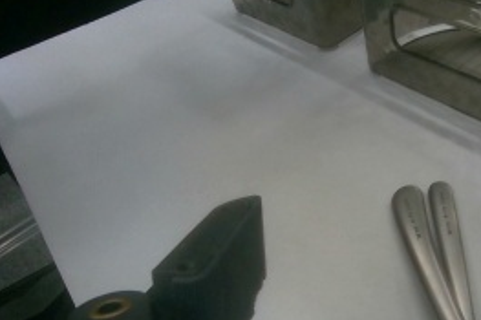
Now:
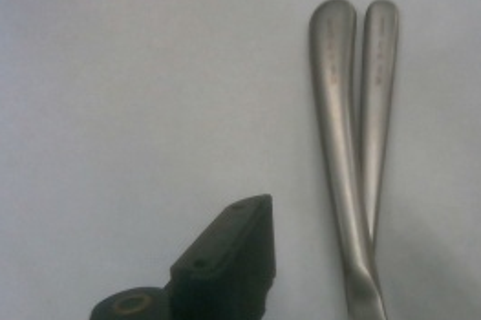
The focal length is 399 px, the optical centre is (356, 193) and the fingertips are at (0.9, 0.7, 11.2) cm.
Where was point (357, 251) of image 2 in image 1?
out of view
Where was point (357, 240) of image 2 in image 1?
out of view
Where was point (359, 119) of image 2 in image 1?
[442, 260]
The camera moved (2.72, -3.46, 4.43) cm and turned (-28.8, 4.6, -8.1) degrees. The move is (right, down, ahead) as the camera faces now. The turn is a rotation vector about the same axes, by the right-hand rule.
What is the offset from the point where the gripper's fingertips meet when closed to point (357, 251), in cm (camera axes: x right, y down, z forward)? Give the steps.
Same point in image 1: out of view, so can't triangulate
Depth ≈ 13.1 cm
Right of the camera = (x − centre x) × depth / focal length = (357 − 356) × 13.1 / 399 = 0.0 cm
Down from the camera = (y − centre y) × depth / focal length = (251 − 193) × 13.1 / 399 = 1.9 cm
Offset = (right, down, depth) − fingertips = (0.0, 1.9, 13.1) − (0.9, 0.7, 11.2) = (-0.9, 1.2, 1.9) cm
Would closing now pinch that exact spot? maybe
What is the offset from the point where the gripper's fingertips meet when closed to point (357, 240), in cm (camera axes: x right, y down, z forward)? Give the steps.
Same point in image 1: out of view, so can't triangulate
Depth ≈ 13.3 cm
Right of the camera = (x − centre x) × depth / focal length = (357 − 356) × 13.3 / 399 = 0.0 cm
Down from the camera = (y − centre y) × depth / focal length = (240 − 193) × 13.3 / 399 = 1.6 cm
Offset = (right, down, depth) − fingertips = (0.0, 1.6, 13.3) − (0.9, 0.7, 11.2) = (-0.9, 0.9, 2.1) cm
Would closing now pinch that exact spot? no
